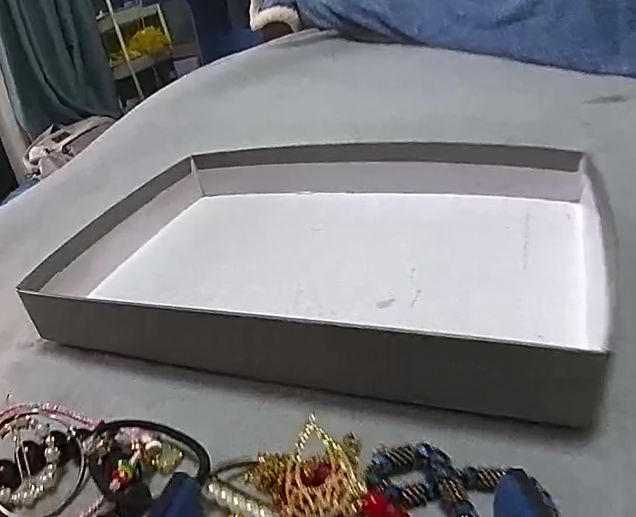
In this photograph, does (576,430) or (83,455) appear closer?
(576,430)

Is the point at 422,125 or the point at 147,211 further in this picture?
the point at 422,125

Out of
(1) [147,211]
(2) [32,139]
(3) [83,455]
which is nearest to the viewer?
(3) [83,455]

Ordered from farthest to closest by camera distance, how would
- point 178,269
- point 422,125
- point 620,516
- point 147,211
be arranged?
point 422,125 → point 147,211 → point 178,269 → point 620,516

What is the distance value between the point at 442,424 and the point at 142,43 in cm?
235.3

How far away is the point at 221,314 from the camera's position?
201 millimetres

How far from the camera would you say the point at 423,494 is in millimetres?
154

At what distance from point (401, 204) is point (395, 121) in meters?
0.205

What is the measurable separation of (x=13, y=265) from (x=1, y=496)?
267 millimetres

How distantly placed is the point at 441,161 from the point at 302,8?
2.734ft

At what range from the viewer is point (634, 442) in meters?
0.155

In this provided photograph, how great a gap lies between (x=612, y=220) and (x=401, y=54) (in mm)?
748

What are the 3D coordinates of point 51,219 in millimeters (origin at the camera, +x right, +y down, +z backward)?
(-251, -45, -456)

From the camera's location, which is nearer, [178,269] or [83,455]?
[83,455]

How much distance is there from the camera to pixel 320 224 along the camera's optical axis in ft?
1.092

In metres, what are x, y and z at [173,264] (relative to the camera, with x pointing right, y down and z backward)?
(-0.091, 0.002, -0.325)

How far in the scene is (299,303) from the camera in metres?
0.263

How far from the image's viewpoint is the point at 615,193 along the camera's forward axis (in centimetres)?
32.4

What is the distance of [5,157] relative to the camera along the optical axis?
1909 millimetres

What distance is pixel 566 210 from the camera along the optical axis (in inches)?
11.63

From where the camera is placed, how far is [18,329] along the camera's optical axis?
0.303 metres

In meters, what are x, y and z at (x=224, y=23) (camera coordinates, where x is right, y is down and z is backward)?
(-0.374, -0.953, -1.950)

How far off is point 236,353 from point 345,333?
0.175 feet
